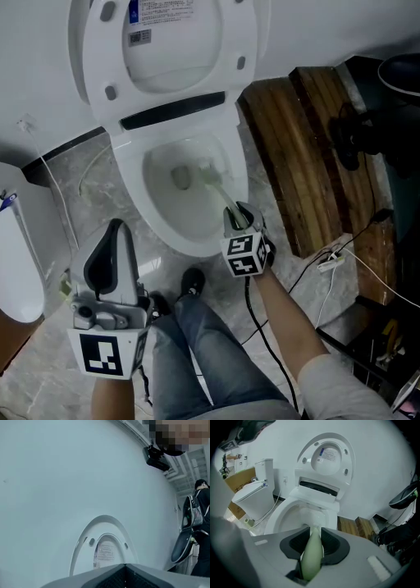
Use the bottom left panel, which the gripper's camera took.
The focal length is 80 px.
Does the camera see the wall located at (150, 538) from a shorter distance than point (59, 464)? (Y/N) N
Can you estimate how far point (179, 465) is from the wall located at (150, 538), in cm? Around 182 cm.
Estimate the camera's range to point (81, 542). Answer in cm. That's 35 cm.
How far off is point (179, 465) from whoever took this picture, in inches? Close to 53 in.
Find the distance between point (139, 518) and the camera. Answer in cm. I'd estimate 78 cm.
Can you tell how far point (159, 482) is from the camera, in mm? Approximately 1372 mm.
